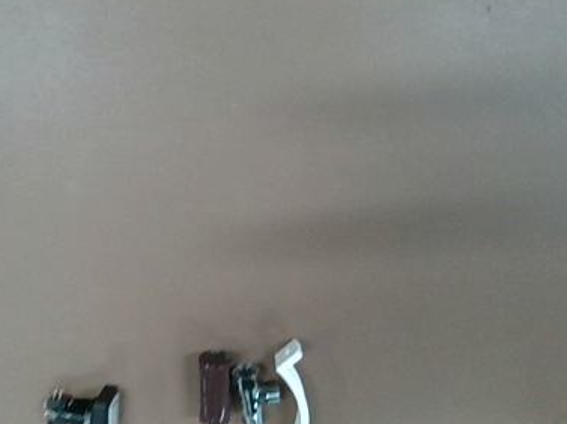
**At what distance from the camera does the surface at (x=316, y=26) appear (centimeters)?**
Approx. 45.7 cm.

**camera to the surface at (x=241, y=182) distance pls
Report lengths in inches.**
Approx. 18.7 in.

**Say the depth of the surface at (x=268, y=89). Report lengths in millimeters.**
Approx. 462 mm.

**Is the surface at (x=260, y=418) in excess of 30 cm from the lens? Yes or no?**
Yes.

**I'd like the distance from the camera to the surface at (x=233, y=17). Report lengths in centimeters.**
Approx. 44.6 cm.

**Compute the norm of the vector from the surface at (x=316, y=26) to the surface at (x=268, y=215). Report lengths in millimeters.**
Approx. 151 mm.

